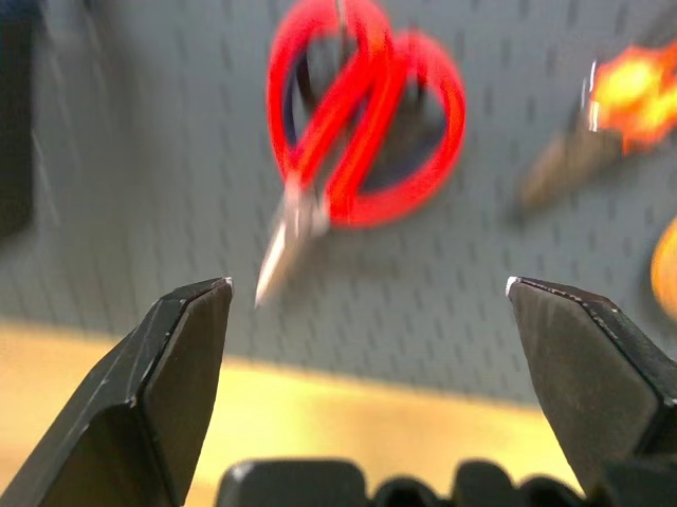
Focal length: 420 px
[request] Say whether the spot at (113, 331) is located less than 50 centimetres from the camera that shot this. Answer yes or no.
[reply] Yes
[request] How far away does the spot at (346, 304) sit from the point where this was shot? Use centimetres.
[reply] 32.0 centimetres
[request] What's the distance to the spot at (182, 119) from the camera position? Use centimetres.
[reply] 24.7 centimetres
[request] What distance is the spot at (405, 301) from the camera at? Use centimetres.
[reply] 31.3 centimetres
